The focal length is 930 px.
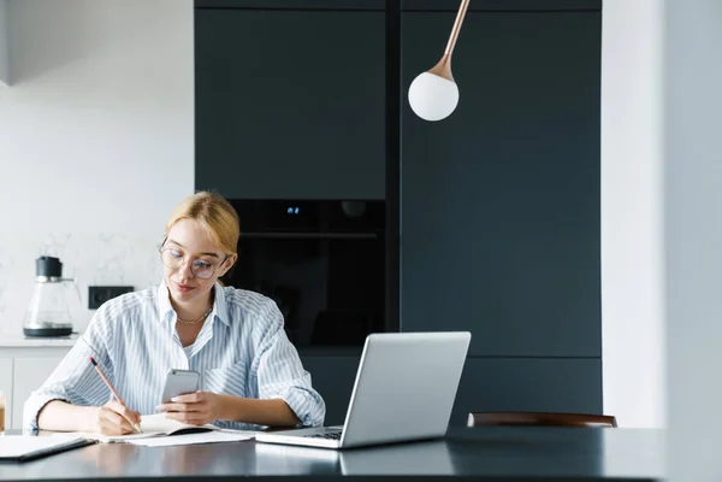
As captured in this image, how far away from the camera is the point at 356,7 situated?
11.9 feet

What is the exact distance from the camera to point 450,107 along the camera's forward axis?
7.30 feet

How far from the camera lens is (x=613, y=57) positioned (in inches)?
144

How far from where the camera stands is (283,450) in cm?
162

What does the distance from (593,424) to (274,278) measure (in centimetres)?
154

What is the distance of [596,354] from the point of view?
11.9 feet

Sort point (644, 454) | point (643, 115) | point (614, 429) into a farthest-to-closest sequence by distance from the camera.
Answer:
point (643, 115) > point (614, 429) > point (644, 454)

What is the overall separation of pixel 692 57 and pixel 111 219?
382cm

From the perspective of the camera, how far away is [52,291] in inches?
158

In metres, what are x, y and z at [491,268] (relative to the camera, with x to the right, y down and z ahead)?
(0.51, 0.11, 3.63)

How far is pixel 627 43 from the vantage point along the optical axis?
11.7ft

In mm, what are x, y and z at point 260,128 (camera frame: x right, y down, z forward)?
(-394, -441, 3625)

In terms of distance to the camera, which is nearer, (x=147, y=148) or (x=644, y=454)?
(x=644, y=454)

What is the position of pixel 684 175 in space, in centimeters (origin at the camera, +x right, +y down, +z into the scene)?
(19, -4, 56)

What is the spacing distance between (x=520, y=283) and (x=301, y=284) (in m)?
0.86

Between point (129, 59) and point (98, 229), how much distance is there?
77cm

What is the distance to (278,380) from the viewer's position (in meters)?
2.21

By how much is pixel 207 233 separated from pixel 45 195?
2207 mm

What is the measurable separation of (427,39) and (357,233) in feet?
2.64

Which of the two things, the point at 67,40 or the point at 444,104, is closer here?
the point at 444,104

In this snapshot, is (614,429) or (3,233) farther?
(3,233)

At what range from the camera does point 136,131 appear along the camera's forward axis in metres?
4.14

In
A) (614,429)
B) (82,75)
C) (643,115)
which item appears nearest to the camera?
(614,429)
